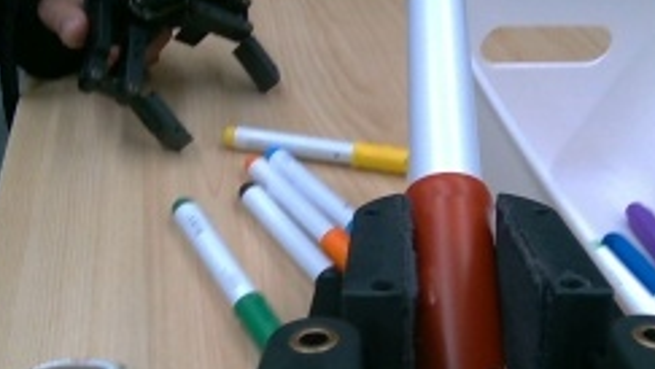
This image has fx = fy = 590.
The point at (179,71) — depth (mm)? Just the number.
488
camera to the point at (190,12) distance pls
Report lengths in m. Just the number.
0.427
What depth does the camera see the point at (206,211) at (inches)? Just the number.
14.4
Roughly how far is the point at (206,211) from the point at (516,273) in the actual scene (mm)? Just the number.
298
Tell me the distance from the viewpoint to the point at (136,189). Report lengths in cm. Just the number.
37.8
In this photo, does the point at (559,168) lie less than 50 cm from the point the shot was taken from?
Yes.
